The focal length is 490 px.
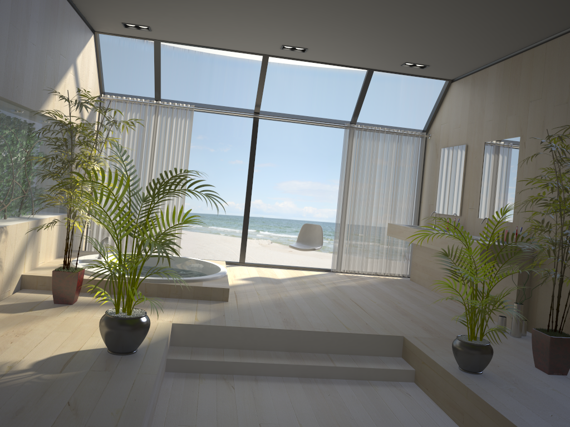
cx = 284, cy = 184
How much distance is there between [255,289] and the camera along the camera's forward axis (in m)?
5.23

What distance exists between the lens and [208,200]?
662 inches

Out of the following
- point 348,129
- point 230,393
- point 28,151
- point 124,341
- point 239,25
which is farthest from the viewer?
point 348,129

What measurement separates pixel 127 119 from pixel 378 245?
3.81 meters

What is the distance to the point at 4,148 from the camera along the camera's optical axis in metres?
3.82

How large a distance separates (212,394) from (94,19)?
421 centimetres

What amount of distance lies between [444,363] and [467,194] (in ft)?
9.57

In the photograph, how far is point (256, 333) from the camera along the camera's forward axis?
3.80 m

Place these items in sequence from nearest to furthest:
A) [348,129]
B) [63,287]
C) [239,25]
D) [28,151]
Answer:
[63,287]
[28,151]
[239,25]
[348,129]

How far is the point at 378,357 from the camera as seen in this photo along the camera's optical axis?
12.8 ft

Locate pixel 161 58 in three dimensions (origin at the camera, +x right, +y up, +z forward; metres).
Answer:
(-4.06, 4.13, 16.23)

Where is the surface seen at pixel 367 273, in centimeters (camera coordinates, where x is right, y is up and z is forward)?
(117, -128, 701)

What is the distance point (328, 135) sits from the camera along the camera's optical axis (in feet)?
56.4

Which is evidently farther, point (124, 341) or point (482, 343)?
point (482, 343)

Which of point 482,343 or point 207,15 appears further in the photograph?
point 207,15

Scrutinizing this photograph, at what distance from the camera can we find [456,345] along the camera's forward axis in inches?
128

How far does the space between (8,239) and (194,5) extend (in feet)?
8.68

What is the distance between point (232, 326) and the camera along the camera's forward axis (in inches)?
149

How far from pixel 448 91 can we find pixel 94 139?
4.58 metres

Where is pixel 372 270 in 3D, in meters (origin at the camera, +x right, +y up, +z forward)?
(1.22, -1.21, 6.90)

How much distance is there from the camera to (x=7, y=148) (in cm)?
388

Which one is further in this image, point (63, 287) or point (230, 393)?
point (63, 287)

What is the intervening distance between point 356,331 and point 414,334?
1.65ft
